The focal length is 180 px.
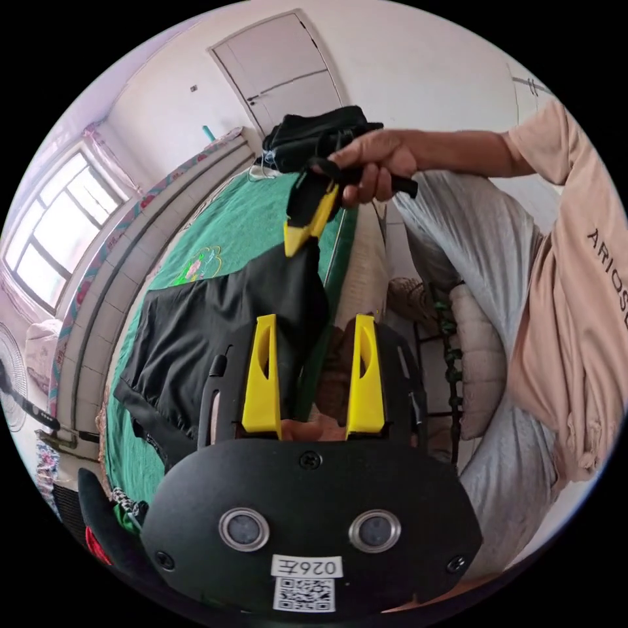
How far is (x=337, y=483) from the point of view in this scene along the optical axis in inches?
1.59

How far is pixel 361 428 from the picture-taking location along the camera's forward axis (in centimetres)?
6.3

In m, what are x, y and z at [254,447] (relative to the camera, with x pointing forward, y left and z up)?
(0.048, 0.020, -0.040)

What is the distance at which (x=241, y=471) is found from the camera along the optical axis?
0.041 meters

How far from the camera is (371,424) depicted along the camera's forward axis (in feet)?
0.206

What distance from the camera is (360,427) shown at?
2.47 inches

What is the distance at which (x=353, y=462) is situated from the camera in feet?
0.149

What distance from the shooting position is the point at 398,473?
4.1 cm

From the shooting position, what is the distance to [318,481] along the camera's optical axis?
0.135ft

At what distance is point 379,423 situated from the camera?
0.063 metres

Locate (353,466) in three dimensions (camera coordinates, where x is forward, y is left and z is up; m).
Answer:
(0.044, -0.011, -0.044)
